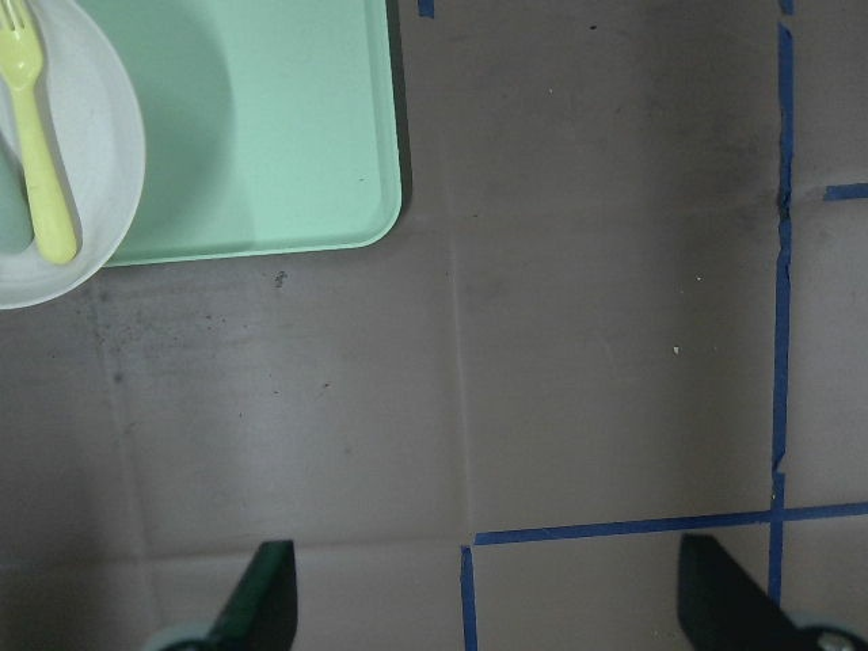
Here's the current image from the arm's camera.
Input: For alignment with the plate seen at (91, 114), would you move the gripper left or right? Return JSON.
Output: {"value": "left"}
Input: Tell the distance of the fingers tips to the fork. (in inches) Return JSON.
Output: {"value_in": 15.9}
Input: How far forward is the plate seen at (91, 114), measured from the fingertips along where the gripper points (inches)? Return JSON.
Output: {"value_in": 10.4}
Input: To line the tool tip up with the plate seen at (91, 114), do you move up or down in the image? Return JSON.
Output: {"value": "up"}
